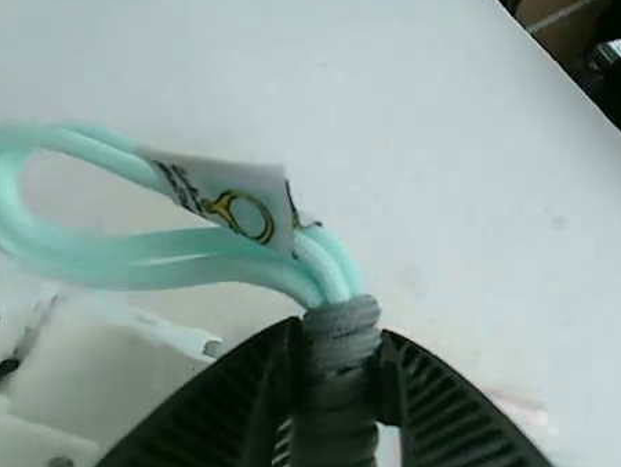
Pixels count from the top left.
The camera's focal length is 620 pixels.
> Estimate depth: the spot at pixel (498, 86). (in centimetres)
Approximately 52.1 centimetres.
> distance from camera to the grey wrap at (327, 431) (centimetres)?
Approximately 12.4 centimetres.
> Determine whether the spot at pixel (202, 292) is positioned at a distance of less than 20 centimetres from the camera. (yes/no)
No.
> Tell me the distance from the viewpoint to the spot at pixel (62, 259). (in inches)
Approximately 5.4 inches.
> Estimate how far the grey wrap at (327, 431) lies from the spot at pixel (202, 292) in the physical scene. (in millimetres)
Approximately 265 millimetres.
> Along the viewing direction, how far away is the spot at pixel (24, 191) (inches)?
Approximately 15.3 inches.
